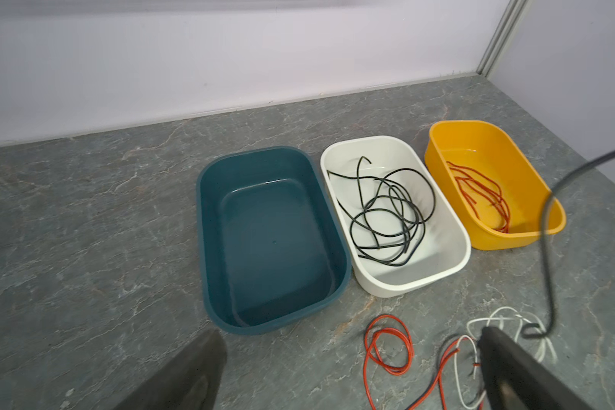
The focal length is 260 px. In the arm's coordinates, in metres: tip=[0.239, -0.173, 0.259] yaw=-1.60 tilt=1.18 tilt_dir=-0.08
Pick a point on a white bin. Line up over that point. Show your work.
White bin: pixel (440, 257)
Spot straight below the gripper: (317, 405)
Offset right in the image ≈ 0.175 m
Offset up in the image ≈ 0.167 m
Image right, in the arm's axes = (cos(yaw), sin(yaw)) = (cos(-1.60), sin(-1.60)) = (-0.029, -1.000)
Image up, in the arm's axes = (-sin(yaw), cos(yaw)) = (1.000, -0.029)
Move = offset right * image right + offset up * image up = 0.175 * (-0.029, -1.000) + 0.167 * (1.000, -0.029) = (0.162, -0.180) m
Target = tip + move = (0.239, -0.173) + (0.162, -0.180) = (0.401, -0.353) m
Distance to move = sqrt(0.162^2 + (-0.180)^2) = 0.242 m
Already lined up (within 0.02 m)? 0.242 >= 0.02, so no
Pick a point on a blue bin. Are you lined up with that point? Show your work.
Blue bin: pixel (274, 253)
Spot straight below the gripper: (317, 405)
Offset right in the image ≈ -0.072 m
Offset up in the image ≈ 0.163 m
Image right, in the arm's axes = (cos(yaw), sin(yaw)) = (cos(-1.60), sin(-1.60)) = (-0.029, -1.000)
Image up, in the arm's axes = (-sin(yaw), cos(yaw)) = (1.000, -0.029)
Move = offset right * image right + offset up * image up = -0.072 * (-0.029, -1.000) + 0.163 * (1.000, -0.029) = (0.165, 0.067) m
Target = tip + move = (0.239, -0.173) + (0.165, 0.067) = (0.404, -0.106) m
Distance to move = sqrt(0.165^2 + 0.067^2) = 0.178 m
Lined up (within 0.02 m)? 0.178 >= 0.02, so no
